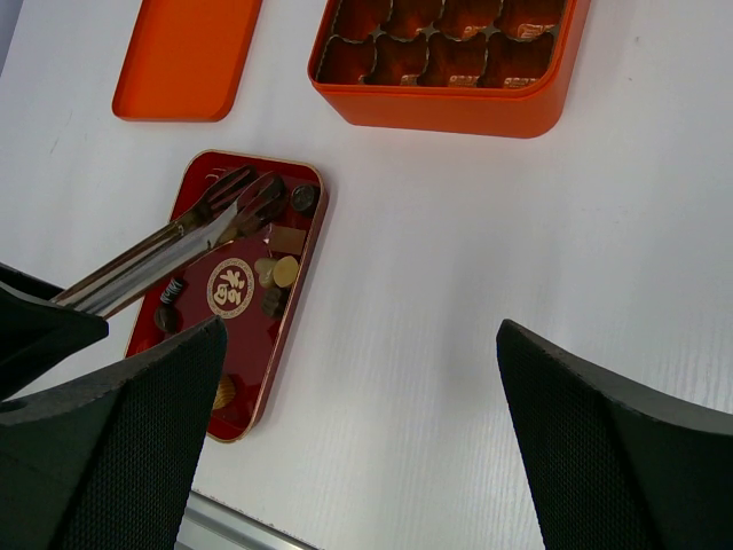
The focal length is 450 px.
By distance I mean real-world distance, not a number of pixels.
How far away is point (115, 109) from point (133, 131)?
3.9 cm

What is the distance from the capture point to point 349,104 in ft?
1.127

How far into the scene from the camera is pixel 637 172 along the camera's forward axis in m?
0.283

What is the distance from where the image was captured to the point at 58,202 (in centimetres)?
55.6

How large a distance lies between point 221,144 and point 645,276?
38.5cm

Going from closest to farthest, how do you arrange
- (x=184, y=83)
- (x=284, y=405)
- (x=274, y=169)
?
(x=284, y=405), (x=274, y=169), (x=184, y=83)

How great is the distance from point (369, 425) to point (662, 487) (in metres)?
0.277

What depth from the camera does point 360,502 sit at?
321mm

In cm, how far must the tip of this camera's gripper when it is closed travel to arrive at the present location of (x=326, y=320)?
21.4

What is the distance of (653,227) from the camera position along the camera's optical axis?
0.273 meters

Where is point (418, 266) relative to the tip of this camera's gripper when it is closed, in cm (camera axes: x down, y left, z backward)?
(-2.4, -4.0, -18.6)

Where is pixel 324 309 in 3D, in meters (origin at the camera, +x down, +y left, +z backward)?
(0.029, 0.035, -0.362)

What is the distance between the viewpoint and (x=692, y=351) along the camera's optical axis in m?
0.254

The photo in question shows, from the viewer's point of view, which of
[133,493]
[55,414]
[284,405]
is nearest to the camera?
[55,414]

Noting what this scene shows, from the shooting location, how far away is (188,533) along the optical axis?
14.96 inches

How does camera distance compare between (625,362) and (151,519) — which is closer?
(151,519)

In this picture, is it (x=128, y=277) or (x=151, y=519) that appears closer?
(x=151, y=519)

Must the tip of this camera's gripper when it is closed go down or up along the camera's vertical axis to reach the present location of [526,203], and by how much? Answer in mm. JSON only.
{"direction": "up", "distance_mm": 67}

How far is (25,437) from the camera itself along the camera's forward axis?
2.47 inches

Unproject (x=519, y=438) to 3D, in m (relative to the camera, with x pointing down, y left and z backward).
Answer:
(0.048, -0.044, -0.130)

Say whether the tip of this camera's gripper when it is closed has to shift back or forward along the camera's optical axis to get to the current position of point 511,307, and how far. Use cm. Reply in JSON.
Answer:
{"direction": "forward", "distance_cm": 15.2}

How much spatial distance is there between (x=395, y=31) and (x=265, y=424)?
331mm

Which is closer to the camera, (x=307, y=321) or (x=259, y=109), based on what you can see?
(x=307, y=321)

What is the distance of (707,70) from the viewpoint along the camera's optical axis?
0.906 feet

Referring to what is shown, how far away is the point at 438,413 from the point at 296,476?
12.6cm

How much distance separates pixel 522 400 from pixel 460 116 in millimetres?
237

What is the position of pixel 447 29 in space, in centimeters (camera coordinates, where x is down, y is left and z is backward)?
(-18.5, -6.0, -33.7)
